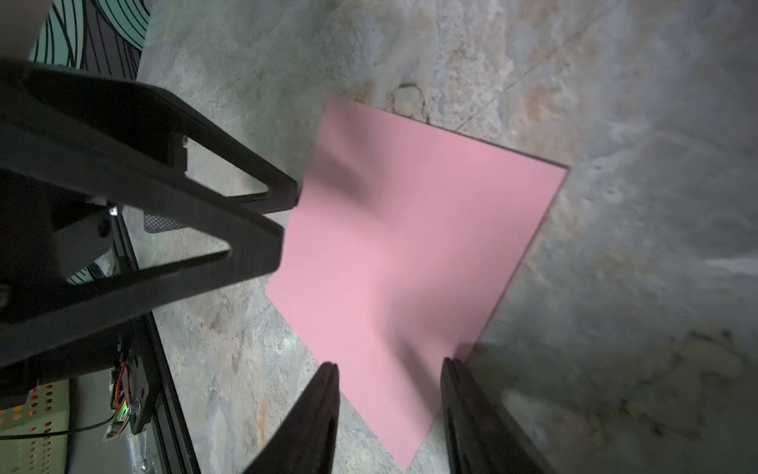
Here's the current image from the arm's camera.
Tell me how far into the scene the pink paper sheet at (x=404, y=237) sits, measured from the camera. 0.108 metres.
